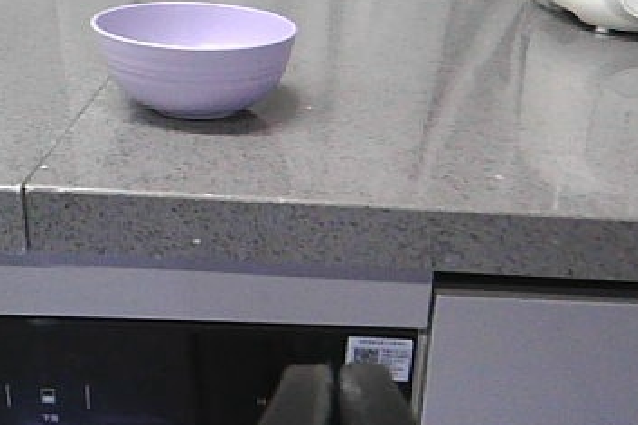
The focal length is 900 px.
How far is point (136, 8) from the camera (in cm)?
62.7
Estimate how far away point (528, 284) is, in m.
0.521
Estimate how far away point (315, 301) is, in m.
0.523
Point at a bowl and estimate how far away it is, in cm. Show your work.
Location: (201, 62)
Edges: (107, 60), (288, 60)
Span in the image = 288 - 107 = 181 px
Physical span: about 11.2 cm
Depth = focal length * physical span / span in the image = 900 * 11.2 / 181 = 55.7 cm
